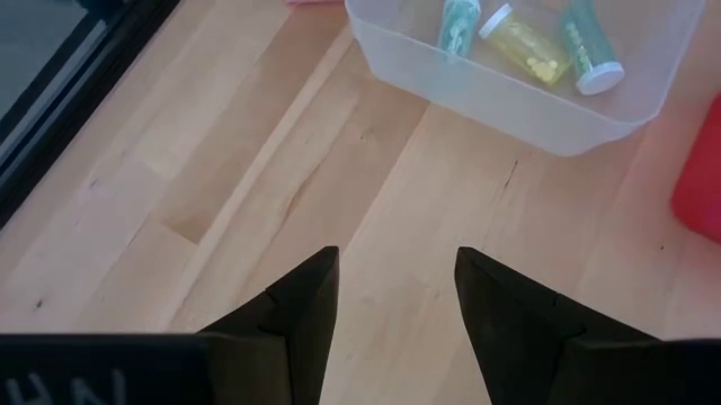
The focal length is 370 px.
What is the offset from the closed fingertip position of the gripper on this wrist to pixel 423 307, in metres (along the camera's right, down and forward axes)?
(0.028, 0.046, 0.122)

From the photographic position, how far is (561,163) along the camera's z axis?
0.25m

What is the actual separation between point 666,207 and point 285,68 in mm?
287

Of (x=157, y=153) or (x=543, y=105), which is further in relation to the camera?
(x=157, y=153)

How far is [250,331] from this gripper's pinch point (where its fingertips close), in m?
0.06

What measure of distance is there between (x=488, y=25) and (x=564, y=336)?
26.3 cm

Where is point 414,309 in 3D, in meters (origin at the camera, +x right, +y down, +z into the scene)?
(0.032, 0.066, 0.232)

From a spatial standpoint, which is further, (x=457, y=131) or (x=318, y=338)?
(x=457, y=131)

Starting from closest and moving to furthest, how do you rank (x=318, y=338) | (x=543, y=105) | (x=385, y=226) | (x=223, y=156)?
1. (x=318, y=338)
2. (x=543, y=105)
3. (x=385, y=226)
4. (x=223, y=156)

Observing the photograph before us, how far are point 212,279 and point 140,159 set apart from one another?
11.3 cm

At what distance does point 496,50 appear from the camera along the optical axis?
0.28 meters

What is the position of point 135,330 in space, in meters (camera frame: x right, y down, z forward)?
(-0.152, 0.083, 0.241)

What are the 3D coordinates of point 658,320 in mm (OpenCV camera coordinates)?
(180, 70, 220)

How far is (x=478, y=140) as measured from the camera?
0.850ft

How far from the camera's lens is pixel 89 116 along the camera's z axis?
0.29 m

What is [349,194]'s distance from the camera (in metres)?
0.26

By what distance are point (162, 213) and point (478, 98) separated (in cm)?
23.3

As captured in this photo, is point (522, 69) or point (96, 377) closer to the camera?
point (96, 377)

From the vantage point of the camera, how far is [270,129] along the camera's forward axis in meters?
0.27

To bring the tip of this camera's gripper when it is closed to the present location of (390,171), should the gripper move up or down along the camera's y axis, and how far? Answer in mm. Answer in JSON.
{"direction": "up", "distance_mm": 43}

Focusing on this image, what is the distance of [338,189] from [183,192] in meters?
0.12

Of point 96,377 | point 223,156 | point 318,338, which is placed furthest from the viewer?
point 223,156

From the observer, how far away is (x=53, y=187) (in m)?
0.28

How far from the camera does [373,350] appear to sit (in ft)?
0.74

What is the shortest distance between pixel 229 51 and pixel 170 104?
64 mm

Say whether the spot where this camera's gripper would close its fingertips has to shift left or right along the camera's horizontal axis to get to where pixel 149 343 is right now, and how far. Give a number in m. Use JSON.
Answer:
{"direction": "left", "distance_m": 0.031}

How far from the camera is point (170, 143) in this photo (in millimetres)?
278
